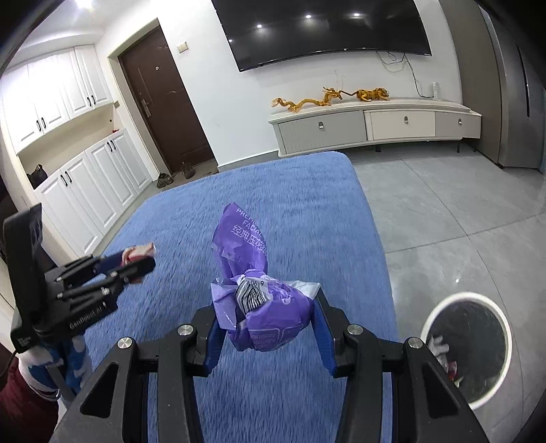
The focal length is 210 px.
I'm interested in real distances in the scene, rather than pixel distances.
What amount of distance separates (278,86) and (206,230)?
146.5 centimetres

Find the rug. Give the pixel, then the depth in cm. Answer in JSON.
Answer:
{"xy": [293, 191], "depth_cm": 33.0}

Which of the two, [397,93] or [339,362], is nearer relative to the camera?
[339,362]

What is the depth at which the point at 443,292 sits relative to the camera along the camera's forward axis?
52.5cm

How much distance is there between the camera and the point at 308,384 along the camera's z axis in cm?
12.9

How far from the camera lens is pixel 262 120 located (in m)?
1.469

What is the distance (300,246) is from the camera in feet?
0.781

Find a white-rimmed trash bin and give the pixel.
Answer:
[469,344]

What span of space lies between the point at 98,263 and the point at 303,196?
0.949ft

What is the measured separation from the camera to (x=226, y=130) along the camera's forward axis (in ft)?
5.087

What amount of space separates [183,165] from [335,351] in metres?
2.358

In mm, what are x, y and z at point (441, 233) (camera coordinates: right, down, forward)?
(756, -15, 692)

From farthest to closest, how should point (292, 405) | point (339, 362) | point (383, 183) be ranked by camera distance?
point (383, 183) → point (292, 405) → point (339, 362)

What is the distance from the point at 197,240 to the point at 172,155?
2537 mm

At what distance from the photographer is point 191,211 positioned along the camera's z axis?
1.297 feet

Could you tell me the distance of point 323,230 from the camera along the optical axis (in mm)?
245

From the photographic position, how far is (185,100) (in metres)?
1.840

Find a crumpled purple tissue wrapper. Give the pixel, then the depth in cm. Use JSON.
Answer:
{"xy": [263, 307], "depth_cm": 9.2}

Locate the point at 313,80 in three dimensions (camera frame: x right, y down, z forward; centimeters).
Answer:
(32.1, -115.3, 120.0)

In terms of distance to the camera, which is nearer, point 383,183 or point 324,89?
point 383,183
